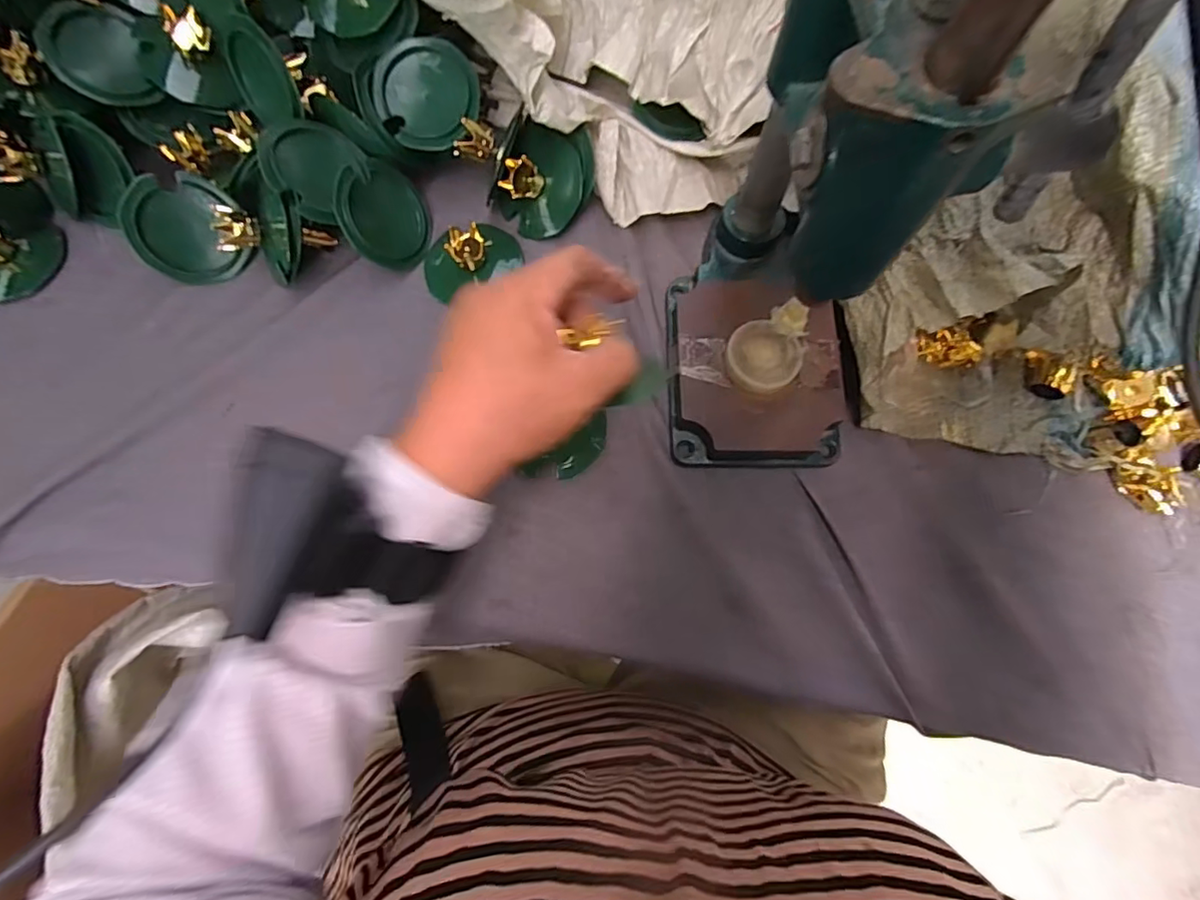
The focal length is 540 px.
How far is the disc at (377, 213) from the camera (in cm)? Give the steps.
Endpoints: (383, 160), (383, 266)
True size ≈ 8.0 cm
Size in pixels = 266 − 160 = 106 px
Depth = focal length × true size ÷ size in pixels = 540 × 8.0 ÷ 106 = 40.8 cm
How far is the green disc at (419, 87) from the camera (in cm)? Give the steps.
Endpoints: (425, 36), (425, 152)
True size ≈ 8.6 cm
Size in pixels = 152 − 36 = 116 px
Depth = focal length × true size ÷ size in pixels = 540 × 8.6 ÷ 116 = 40.0 cm
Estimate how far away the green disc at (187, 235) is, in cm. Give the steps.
Endpoints: (133, 249), (254, 250)
True size ≈ 9.1 cm
Size in pixels = √((254 − 133)² + (250 − 249)²) = 121 px
Depth = focal length × true size ÷ size in pixels = 540 × 9.1 ÷ 121 = 40.6 cm
